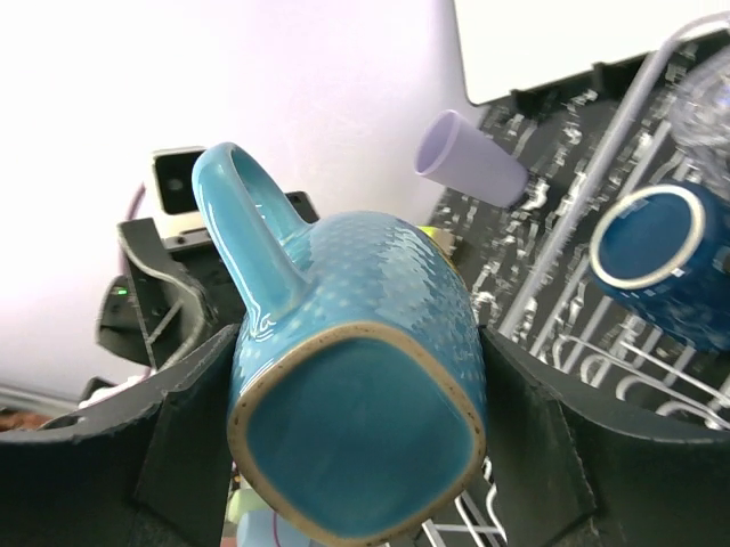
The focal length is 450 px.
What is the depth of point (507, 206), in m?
0.589
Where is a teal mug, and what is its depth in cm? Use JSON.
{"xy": [358, 410], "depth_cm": 9.1}
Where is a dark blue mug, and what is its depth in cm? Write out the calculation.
Location: (659, 244)
Opposite edges: (659, 184), (659, 327)
Apparent size = 327 - 184 = 143 px
True size ≈ 9.0 cm
Distance from the camera = focal length * true size / apparent size = 450 * 9.0 / 143 = 28.3 cm
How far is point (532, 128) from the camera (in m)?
0.605
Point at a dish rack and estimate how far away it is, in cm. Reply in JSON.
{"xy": [622, 356], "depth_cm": 37.2}
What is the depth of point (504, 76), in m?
0.627
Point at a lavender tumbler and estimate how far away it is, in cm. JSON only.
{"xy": [457, 156], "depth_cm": 51.8}
